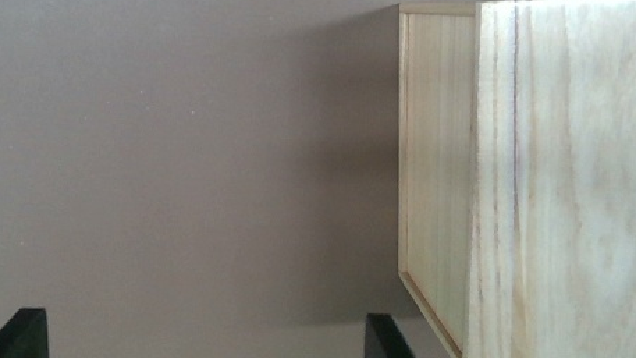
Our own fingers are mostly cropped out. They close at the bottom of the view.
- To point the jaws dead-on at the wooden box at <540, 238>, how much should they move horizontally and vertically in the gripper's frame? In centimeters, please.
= 27 right / 5 down
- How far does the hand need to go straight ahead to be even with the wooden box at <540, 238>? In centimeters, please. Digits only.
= 30
